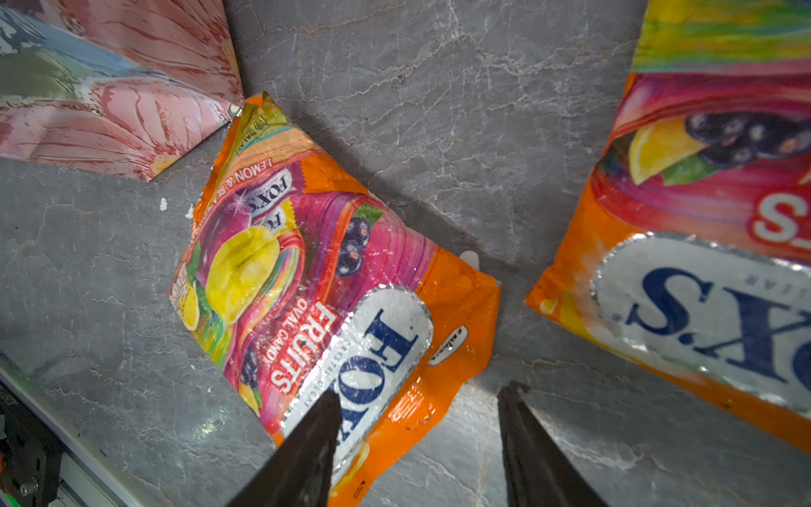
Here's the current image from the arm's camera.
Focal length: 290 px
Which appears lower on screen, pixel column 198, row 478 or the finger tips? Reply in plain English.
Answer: Pixel column 198, row 478 is lower in the 2D image.
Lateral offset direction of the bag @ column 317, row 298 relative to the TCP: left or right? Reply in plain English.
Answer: Relative to the gripper, the bag @ column 317, row 298 is on the left.
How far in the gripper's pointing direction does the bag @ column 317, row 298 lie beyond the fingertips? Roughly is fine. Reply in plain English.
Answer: Projected onto the approach axis, the distance from the fingertips to the bag @ column 317, row 298 comes to 3 cm.
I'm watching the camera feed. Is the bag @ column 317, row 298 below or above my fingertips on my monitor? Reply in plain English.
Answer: The bag @ column 317, row 298 appears above the fingertips in the picture.
